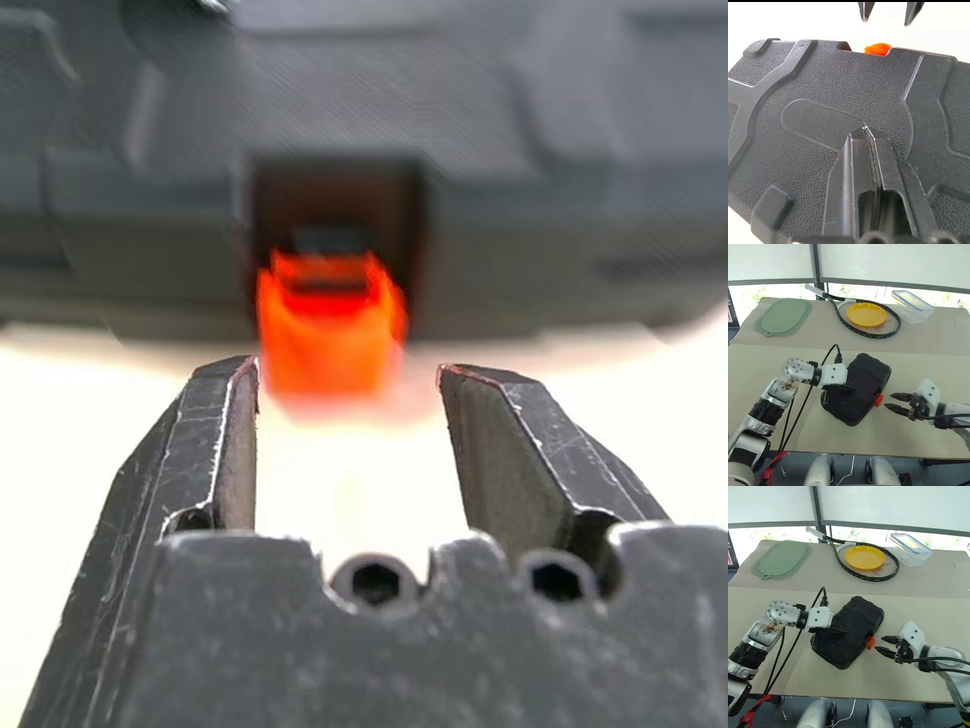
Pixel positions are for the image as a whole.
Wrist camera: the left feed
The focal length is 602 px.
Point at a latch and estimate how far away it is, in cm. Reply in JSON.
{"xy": [331, 319], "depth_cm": 12.8}
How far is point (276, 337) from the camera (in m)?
0.132
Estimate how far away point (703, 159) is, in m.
0.119
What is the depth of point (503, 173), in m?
0.115
